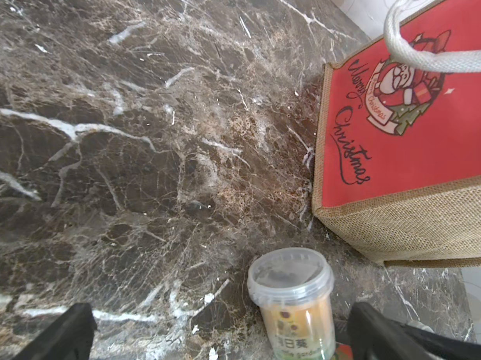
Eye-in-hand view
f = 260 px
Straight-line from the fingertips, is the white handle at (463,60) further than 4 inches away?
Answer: Yes.
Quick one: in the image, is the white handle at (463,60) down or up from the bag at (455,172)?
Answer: up
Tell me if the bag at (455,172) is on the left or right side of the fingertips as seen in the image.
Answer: right
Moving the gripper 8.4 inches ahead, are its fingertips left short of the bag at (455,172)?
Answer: No.
